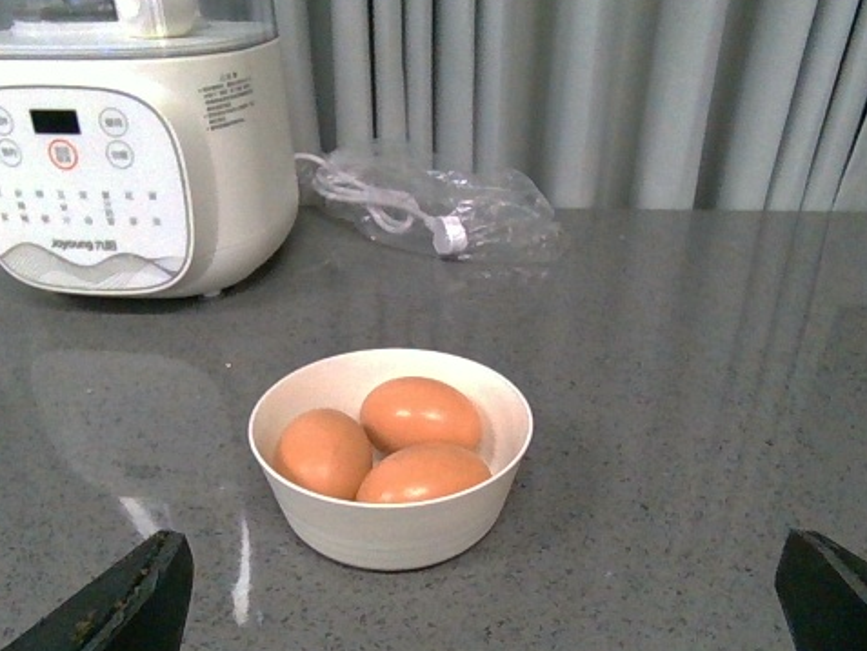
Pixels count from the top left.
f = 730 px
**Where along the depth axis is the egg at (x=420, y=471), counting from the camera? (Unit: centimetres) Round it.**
28 cm

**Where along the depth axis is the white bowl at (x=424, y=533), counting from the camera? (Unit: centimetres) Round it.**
28 cm

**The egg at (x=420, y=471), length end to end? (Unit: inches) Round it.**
2 in

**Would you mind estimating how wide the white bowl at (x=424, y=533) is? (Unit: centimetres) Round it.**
11 cm

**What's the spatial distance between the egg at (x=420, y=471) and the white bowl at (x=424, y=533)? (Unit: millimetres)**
23 mm

